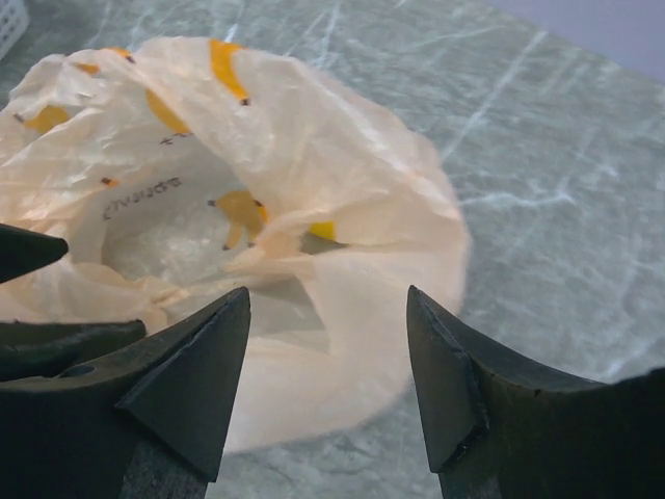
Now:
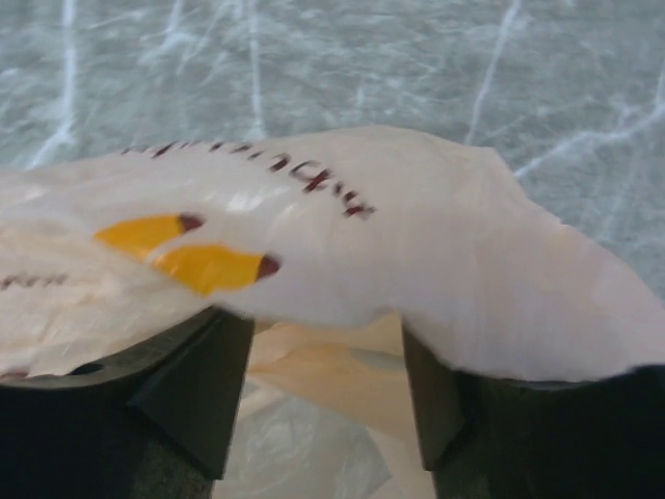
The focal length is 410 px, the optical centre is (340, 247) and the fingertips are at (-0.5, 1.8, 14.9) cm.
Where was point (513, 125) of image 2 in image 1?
[463, 175]
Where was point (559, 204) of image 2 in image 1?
[480, 230]
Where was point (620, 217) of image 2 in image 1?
[519, 252]
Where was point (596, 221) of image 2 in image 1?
[502, 249]
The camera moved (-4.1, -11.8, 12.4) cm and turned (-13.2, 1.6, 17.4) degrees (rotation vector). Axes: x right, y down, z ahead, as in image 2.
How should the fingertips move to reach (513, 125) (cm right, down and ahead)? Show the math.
In image 1: (463, 175)
Lens distortion: small
With the camera's turn undone = (463, 175) rotated by (13.2, -1.6, -17.4) degrees = (416, 38)
Parallax in x = 416 - 513 = -97 px
Pixels from centre = 416 - 340 = 76 px
Depth = (focal length * move right - pixels from centre * move ahead) / parallax = (410 * (-4.1) - 76 * 12.4) / (-97) = (-1681 - 942.4) / (-97) = -2623.4 / (-97) = 27.0 cm
Right of the camera = (x - centre x) * depth / focal length = (513 - 340) * 27.0 / 410 = 11.4 cm
Down from the camera = (y - centre y) * depth / focal length = (125 - 247) * 27.0 / 410 = -8.0 cm
Offset = (right, down, depth) - fingertips = (11.4, -8.0, 27.0) - (-0.5, 1.8, 14.9) = (11.9, -9.8, 12.1) cm
Would closing now pinch that exact spot? no
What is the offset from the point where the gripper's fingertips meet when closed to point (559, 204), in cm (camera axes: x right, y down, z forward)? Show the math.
In image 1: (480, 230)
Lens distortion: small
With the camera's turn undone = (480, 230) rotated by (13.2, -1.6, -17.4) degrees = (447, 93)
Parallax in x = 447 - 559 = -112 px
Pixels from centre = 447 - 340 = 107 px
Depth = (focal length * move right - pixels from centre * move ahead) / parallax = (410 * (-4.1) - 107 * 12.4) / (-112) = (-1681 - 1326.8) / (-112) = -3007.8 / (-112) = 26.9 cm
Right of the camera: about 14.5 cm
Down from the camera: about -2.9 cm
Offset = (right, down, depth) - fingertips = (14.5, -2.9, 26.9) - (-0.5, 1.8, 14.9) = (15.0, -4.7, 12.0) cm
Would closing now pinch that exact spot? no
